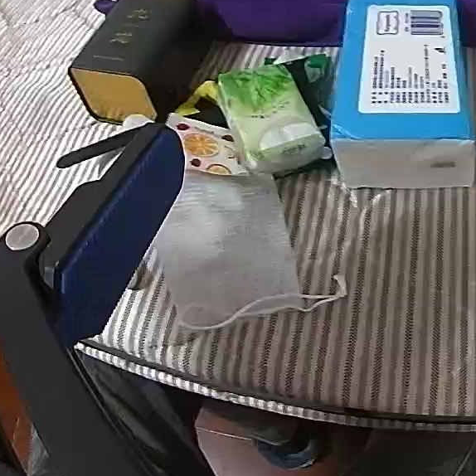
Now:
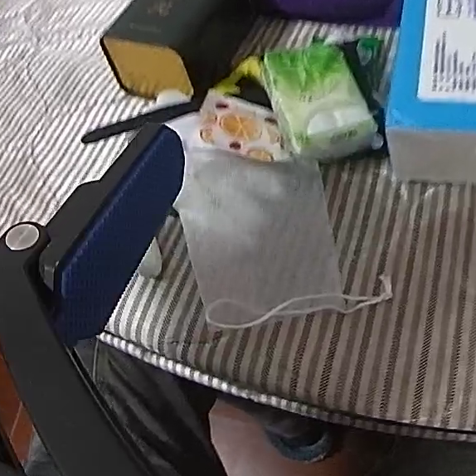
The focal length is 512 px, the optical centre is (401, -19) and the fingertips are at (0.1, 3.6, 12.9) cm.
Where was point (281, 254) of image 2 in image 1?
[244, 260]
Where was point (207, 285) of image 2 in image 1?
[179, 292]
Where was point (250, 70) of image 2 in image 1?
[206, 92]
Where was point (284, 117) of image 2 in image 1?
[239, 134]
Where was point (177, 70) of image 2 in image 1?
[140, 96]
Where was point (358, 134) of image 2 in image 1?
[307, 148]
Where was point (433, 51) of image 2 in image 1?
[372, 66]
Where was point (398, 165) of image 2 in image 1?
[346, 174]
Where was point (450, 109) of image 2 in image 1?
[390, 120]
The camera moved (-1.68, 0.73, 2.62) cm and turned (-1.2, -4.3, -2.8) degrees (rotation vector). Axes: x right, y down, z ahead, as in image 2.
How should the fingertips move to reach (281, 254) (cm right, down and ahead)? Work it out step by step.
Same point in image 1: (244, 260)
Lens distortion: too large to triangulate
Estimated depth ≈ 26.4 cm
Right of the camera ≈ -7.0 cm
Down from the camera ≈ 16.1 cm
Offset = (right, down, depth) - fingertips = (-7.0, 16.1, 26.4) - (0.1, 3.6, 12.9) = (-7.1, 12.5, 13.5) cm
Between the fingers? no
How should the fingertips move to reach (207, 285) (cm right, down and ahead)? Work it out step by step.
Same point in image 1: (179, 292)
Lens distortion: too large to triangulate
Estimated depth ≈ 24.3 cm
Right of the camera ≈ -11.2 cm
Down from the camera ≈ 17.7 cm
Offset = (right, down, depth) - fingertips = (-11.2, 17.7, 24.3) - (0.1, 3.6, 12.9) = (-11.3, 14.1, 11.4) cm
Between the fingers? no
